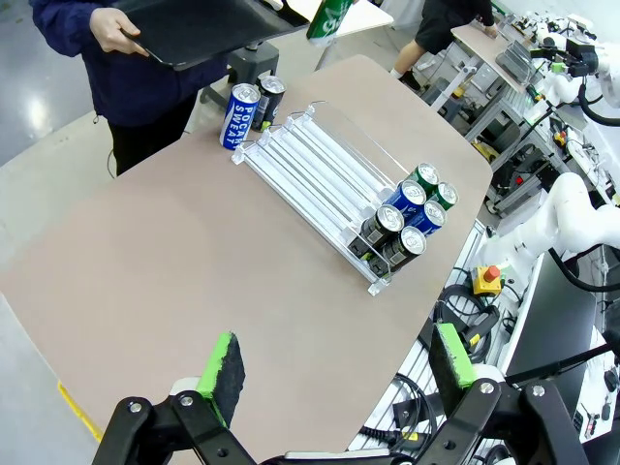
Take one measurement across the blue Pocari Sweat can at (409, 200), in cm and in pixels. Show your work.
Actual size ~ 5.3 cm
Endpoints: (396, 189), (419, 209)
Size in pixels = sqrt((419 - 396)**2 + (209 - 189)**2) = 30 px
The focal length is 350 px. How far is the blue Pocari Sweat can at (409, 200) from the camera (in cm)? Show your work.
Depth = focal length * actual size / size in pixels = 350 * 5.3 / 30 = 61.8 cm
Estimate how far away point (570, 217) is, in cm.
73.1
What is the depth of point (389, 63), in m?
2.91
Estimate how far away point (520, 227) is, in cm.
91.4
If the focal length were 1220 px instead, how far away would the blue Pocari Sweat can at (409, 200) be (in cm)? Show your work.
Depth = focal length * actual size / size in pixels = 1220 * 5.3 / 30 = 215.5 cm
